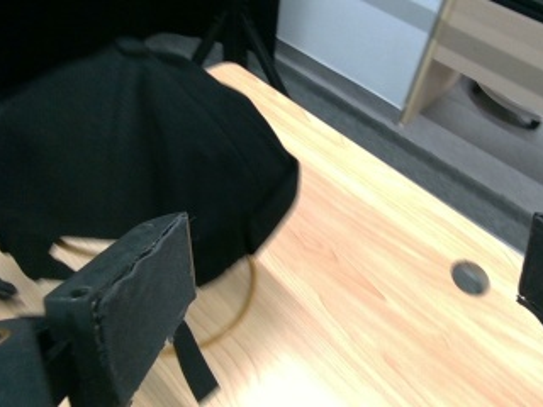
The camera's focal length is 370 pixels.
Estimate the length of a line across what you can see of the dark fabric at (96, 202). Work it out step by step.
Real span ≈ 17.3 cm
Endpoints: (17, 262), (240, 95)
Span in the image = √((240 − 17)² + (262 − 95)²) = 279 px
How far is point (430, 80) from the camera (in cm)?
156.5
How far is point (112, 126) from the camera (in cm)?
19.0
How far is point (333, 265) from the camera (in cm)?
44.0
